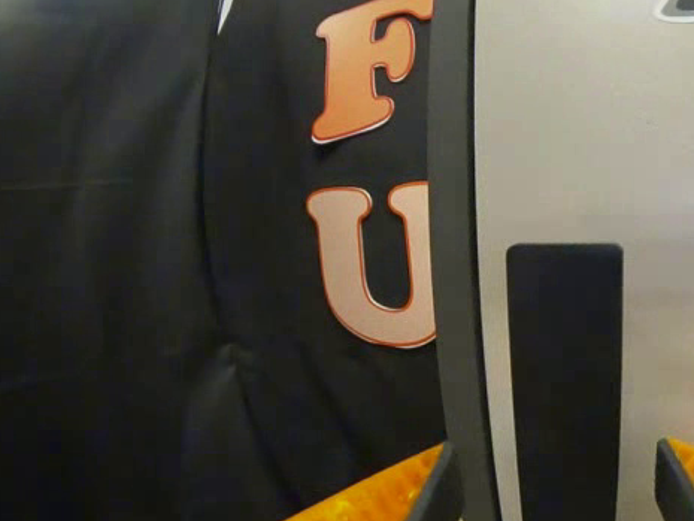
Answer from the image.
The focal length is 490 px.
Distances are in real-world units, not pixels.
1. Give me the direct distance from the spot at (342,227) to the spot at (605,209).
67.9cm
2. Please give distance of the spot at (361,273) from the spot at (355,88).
34.4cm
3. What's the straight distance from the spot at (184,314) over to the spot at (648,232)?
94.3cm
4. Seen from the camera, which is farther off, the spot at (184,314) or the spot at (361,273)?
The spot at (184,314)
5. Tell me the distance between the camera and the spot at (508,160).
13.9cm
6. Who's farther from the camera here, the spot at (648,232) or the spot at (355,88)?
The spot at (355,88)
